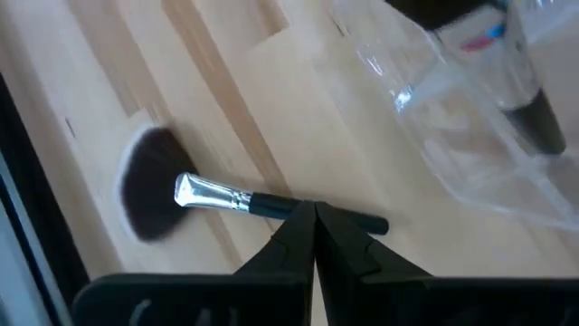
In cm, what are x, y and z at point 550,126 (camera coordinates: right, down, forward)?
(12.6, -1.9, 14.1)

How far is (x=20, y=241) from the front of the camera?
17.4 cm

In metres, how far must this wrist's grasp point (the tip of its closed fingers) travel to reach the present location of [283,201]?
0.051

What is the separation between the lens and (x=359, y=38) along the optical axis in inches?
6.30

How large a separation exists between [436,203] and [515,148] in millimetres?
46

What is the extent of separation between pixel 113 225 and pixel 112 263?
0.078 ft

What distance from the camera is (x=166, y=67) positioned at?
18.1cm

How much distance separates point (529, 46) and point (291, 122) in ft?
0.411

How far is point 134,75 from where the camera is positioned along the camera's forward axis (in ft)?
0.605

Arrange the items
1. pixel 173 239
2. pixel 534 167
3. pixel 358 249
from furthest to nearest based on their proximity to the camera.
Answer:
pixel 173 239, pixel 534 167, pixel 358 249

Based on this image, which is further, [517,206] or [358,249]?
[517,206]

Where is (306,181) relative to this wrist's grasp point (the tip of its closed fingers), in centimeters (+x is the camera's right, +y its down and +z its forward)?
(-0.2, -1.0, 5.3)

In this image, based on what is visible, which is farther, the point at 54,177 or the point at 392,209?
the point at 54,177

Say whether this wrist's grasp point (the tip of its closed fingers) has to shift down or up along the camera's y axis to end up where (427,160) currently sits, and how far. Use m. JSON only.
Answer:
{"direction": "up", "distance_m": 0.022}

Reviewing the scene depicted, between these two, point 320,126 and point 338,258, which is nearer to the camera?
point 338,258

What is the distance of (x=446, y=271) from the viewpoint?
0.147m

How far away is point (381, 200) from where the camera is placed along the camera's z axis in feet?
0.507

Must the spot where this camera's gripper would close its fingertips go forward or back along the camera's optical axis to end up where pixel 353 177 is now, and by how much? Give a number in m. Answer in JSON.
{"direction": "forward", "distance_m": 0.048}

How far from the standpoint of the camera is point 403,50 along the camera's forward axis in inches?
6.12

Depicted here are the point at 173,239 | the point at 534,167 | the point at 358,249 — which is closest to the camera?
the point at 358,249

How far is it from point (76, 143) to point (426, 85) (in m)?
0.217

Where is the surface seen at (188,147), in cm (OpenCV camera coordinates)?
(-6.2, -1.1, 17.6)

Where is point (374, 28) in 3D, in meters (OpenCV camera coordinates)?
(0.045, -0.075, 0.159)

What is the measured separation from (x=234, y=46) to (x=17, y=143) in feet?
0.514

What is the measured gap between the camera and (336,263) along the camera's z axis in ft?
0.242

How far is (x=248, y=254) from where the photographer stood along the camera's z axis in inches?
6.56

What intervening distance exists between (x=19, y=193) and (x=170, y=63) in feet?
0.400
